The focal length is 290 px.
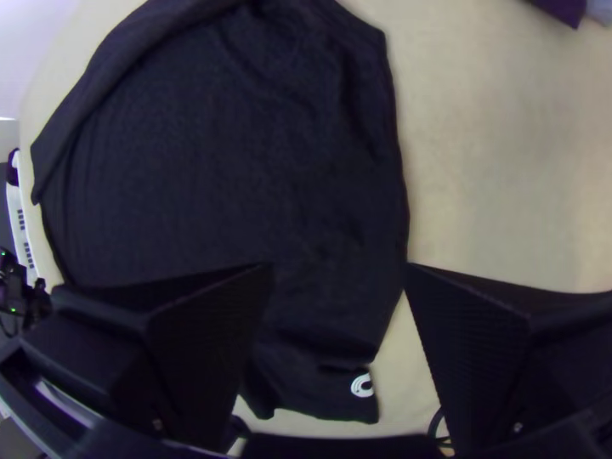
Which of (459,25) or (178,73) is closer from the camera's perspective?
(459,25)

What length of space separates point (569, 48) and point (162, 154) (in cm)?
37.1

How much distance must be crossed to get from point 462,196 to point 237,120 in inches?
7.17

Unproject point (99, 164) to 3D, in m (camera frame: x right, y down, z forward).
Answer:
(-0.277, -0.074, 0.308)

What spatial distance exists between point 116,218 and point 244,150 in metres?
0.215

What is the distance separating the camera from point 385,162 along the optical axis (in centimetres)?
19.0

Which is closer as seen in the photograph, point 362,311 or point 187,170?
point 362,311

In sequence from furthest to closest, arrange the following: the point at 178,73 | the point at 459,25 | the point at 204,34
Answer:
1. the point at 178,73
2. the point at 204,34
3. the point at 459,25

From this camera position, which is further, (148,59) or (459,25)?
(148,59)

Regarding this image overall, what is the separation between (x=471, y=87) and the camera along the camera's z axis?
15.7 cm

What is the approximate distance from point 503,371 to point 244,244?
0.728ft

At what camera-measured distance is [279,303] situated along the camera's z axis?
24.6 cm

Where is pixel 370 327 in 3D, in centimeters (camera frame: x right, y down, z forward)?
(5.0, 8.0, 22.3)

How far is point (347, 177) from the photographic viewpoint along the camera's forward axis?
0.201 meters

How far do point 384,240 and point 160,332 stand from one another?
0.578 feet

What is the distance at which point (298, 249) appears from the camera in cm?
22.7

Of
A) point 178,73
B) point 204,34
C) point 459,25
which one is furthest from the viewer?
point 178,73

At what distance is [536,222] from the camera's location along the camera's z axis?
0.162 metres

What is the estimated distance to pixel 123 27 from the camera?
0.215 meters

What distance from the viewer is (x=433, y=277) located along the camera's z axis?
0.249 ft

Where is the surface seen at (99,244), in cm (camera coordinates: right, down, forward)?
(-30.1, 3.1, 34.6)

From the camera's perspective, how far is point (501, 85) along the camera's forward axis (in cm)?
14.8

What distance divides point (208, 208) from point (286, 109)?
0.366 ft
